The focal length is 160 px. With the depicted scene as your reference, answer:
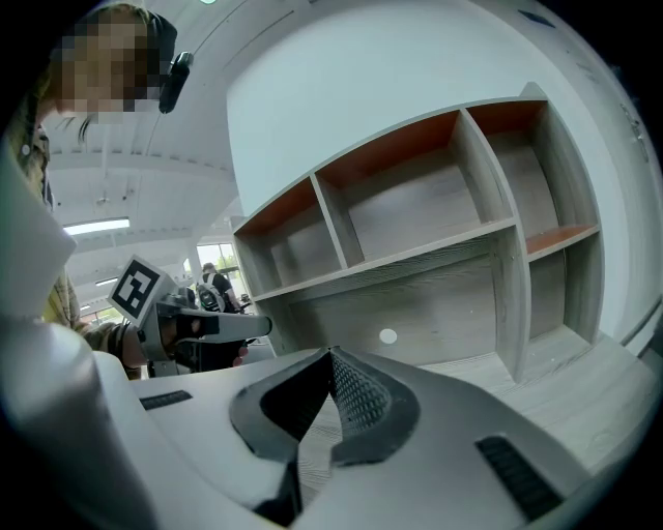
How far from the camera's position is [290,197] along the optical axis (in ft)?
1.15

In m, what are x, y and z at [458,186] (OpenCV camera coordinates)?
(0.290, -0.187, 0.280)

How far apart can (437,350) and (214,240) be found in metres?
4.31

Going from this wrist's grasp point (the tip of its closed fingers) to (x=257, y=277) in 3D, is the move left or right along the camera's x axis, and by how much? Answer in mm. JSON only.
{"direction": "left", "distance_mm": 227}

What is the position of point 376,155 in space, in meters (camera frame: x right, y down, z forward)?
(0.091, -0.234, 0.280)

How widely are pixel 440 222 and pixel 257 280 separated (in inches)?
20.63

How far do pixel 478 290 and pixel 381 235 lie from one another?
27.7 centimetres

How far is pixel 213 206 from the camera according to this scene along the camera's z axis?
2396 mm

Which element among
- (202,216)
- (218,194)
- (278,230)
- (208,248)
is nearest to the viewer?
(278,230)

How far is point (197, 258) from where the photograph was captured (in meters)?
3.09

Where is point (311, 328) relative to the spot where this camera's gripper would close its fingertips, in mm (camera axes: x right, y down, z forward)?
(-69, 161, 418)

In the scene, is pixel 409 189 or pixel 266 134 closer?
pixel 409 189

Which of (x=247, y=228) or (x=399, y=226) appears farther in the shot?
(x=247, y=228)

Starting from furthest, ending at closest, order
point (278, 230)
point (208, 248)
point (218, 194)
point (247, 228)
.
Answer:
point (208, 248) → point (218, 194) → point (278, 230) → point (247, 228)

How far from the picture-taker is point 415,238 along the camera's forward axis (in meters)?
0.34

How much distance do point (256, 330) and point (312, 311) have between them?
0.35 m

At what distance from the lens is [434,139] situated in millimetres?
243

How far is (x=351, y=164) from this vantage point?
0.29 metres

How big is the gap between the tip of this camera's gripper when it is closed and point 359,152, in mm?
318

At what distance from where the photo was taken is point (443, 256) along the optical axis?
0.31 metres

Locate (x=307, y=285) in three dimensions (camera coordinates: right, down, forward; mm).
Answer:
(-56, 38, 335)

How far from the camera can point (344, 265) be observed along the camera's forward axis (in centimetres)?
28.8

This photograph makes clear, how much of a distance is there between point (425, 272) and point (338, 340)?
0.34 metres

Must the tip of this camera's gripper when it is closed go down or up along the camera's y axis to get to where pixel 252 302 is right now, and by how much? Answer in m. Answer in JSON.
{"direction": "down", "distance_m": 0.050}

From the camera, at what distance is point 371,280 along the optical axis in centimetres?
39.6

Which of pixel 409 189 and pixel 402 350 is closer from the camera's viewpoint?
pixel 409 189

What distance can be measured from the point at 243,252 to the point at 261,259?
6.6 centimetres
